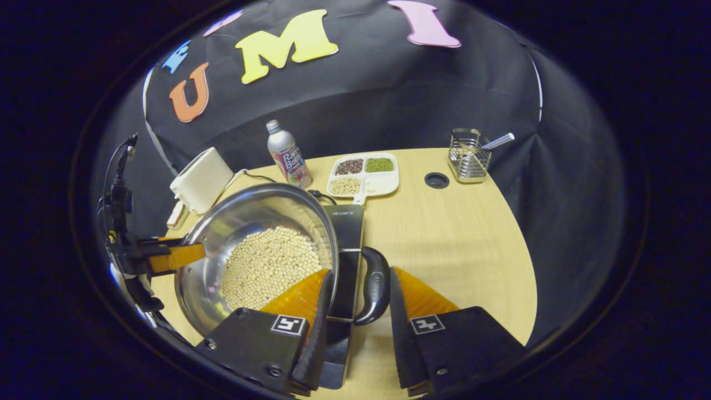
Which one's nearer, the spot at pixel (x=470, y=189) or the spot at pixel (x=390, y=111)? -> The spot at pixel (x=470, y=189) is closer.
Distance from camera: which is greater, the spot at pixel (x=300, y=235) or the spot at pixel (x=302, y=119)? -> The spot at pixel (x=302, y=119) is further away.
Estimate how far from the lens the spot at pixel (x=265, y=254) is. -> 8.7 in from the camera.
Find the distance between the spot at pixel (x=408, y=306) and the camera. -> The depth is 3.3 in.
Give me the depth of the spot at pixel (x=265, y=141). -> About 23.4 in from the camera.
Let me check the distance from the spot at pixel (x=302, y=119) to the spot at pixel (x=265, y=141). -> 7.6 in
